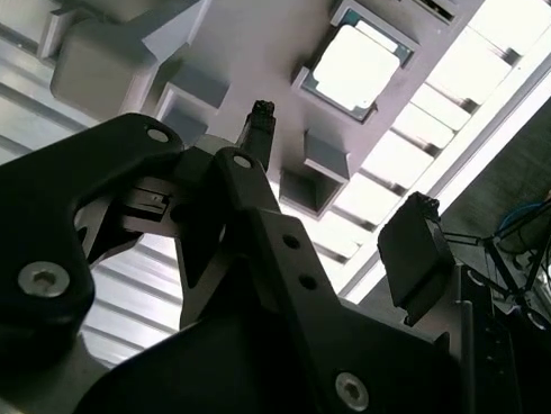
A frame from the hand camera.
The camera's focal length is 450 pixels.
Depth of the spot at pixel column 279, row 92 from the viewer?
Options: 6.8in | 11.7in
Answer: 11.7in
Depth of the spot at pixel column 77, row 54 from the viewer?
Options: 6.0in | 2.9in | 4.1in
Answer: 6.0in
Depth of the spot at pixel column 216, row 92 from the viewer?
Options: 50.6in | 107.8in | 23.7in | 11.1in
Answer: 11.1in
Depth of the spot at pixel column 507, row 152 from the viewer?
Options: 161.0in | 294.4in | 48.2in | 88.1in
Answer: 48.2in
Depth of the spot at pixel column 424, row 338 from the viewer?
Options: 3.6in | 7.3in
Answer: 3.6in
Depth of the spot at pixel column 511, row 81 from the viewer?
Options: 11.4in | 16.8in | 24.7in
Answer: 11.4in
